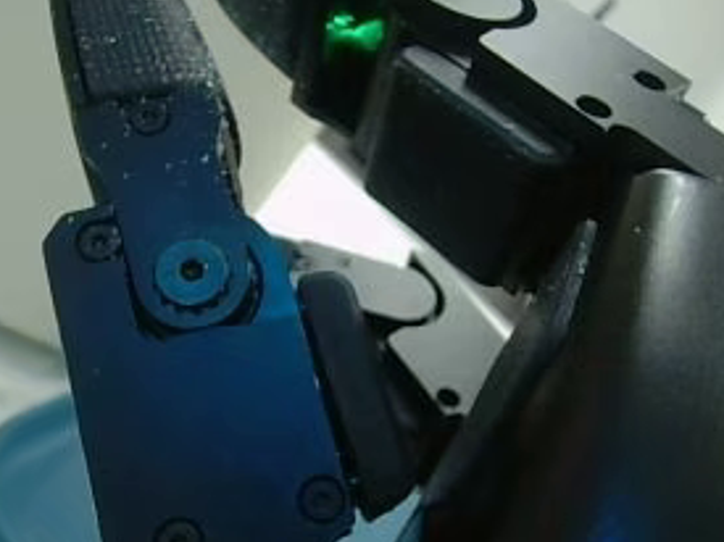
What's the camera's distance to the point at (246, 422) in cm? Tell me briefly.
Estimated at 7.2 cm.
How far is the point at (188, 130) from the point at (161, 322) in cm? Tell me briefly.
Straight line: 2.0 cm.
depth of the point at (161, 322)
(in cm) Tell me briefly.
Roughly 7.4 cm.
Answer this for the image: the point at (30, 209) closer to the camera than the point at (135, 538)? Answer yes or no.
No
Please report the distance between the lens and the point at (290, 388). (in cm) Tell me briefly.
That's 7.3 cm.
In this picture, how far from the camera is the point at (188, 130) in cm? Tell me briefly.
It's about 8.0 cm away.
